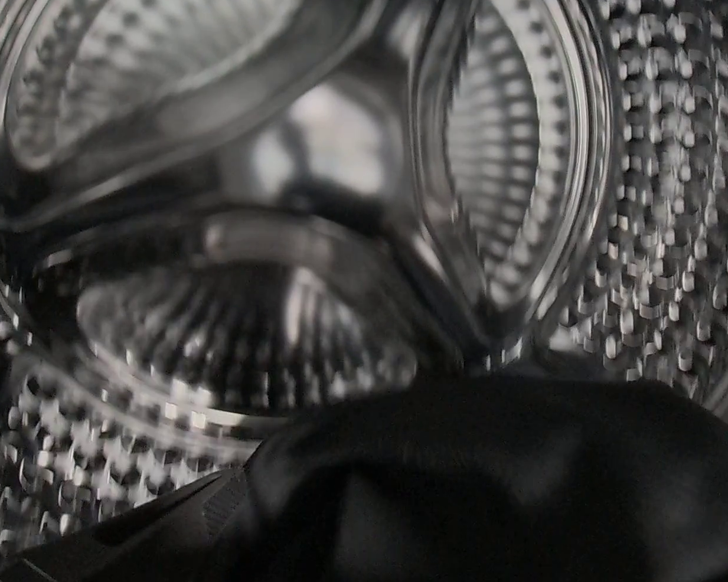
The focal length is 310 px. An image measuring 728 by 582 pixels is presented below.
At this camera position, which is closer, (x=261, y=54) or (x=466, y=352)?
(x=261, y=54)

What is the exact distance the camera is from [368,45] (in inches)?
5.56

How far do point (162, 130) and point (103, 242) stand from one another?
7.7cm

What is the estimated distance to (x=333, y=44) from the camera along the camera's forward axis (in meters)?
0.139

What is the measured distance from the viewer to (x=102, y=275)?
16.6cm

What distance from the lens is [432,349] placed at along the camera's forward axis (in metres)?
0.268

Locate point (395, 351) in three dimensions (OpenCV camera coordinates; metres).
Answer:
(0.027, 0.052, 0.258)

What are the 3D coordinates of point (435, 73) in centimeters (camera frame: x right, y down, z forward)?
(3.9, -12.7, 15.5)

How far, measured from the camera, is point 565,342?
0.868ft

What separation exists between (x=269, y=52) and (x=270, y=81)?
0.017 m

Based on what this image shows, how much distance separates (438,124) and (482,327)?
182mm

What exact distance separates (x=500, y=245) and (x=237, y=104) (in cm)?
21.8

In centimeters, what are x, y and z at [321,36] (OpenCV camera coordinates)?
(-2.4, -13.5, 13.7)

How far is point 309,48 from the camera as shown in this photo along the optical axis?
0.138 m

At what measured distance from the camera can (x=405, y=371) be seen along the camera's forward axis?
0.894 feet

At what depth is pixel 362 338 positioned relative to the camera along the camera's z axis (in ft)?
0.790

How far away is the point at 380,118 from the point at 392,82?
0.021 m

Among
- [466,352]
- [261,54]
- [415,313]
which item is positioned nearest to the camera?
[261,54]

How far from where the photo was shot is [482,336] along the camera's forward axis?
0.913ft

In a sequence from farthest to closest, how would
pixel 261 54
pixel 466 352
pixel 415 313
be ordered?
1. pixel 466 352
2. pixel 415 313
3. pixel 261 54

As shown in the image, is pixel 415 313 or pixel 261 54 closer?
pixel 261 54
